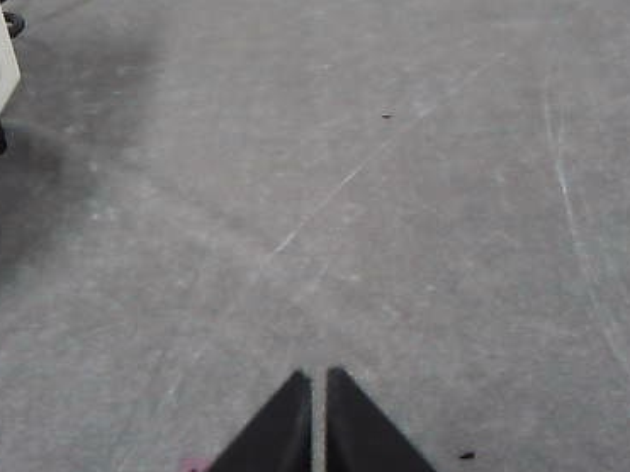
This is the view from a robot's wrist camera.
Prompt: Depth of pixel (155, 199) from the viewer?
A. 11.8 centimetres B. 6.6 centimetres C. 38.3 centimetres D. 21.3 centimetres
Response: C

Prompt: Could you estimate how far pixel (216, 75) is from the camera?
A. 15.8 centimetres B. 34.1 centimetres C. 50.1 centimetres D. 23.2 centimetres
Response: C

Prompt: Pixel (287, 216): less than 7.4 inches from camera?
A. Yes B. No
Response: B

